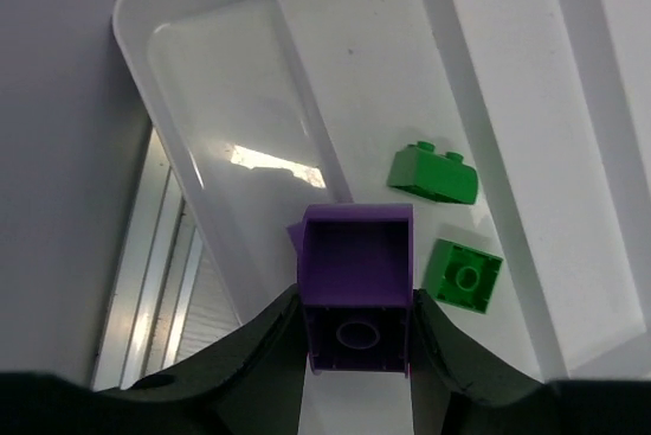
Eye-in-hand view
How wide do my fingers need to spread to hold the purple brick at 355,262?
3.2 cm.

What depth does the camera see the purple brick at 355,262 at?
13.7 cm.

What would a ruler say the purple brick at 355,262 is, lengthwise?
5.2 cm.

